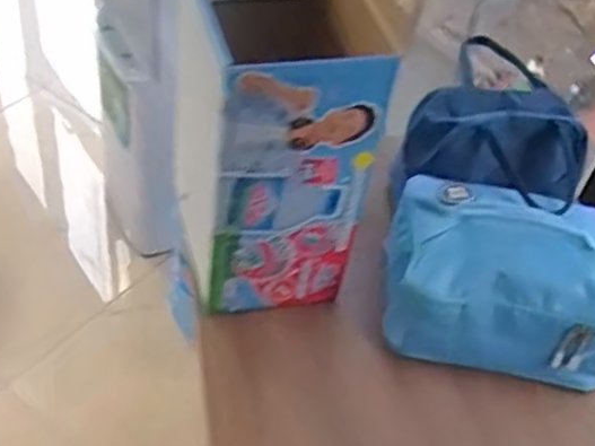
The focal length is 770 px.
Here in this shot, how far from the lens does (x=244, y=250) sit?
871 mm

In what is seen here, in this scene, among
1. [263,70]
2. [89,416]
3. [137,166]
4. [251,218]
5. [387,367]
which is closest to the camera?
[263,70]

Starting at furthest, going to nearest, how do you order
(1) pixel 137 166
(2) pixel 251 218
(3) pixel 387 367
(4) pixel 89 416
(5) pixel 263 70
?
(1) pixel 137 166 → (4) pixel 89 416 → (3) pixel 387 367 → (2) pixel 251 218 → (5) pixel 263 70

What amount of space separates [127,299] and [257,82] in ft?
4.117

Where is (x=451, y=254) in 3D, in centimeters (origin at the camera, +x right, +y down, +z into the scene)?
(17.6, 3.7, 89.9)

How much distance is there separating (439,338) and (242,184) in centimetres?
30.5

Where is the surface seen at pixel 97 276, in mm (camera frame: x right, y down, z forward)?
(-561, 149, 2110)

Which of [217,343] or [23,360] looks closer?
[217,343]

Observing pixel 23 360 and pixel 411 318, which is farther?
pixel 23 360

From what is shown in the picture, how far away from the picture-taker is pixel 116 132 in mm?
1789

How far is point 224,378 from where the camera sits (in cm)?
85.3

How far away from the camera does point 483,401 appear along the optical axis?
93.3 cm

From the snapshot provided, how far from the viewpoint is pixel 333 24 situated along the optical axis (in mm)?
925

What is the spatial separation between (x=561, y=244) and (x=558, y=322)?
8.8 cm

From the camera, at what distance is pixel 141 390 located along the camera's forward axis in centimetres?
166.4

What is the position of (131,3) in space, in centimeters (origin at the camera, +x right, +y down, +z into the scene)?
(-33.9, -44.8, 155.0)

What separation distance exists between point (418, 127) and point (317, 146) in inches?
11.31

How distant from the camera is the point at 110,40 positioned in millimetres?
1686

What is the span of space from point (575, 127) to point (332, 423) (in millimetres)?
500

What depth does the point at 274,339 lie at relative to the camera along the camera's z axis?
91.3 cm

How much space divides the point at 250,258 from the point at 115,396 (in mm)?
917

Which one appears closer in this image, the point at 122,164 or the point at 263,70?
the point at 263,70

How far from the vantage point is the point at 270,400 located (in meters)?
0.866
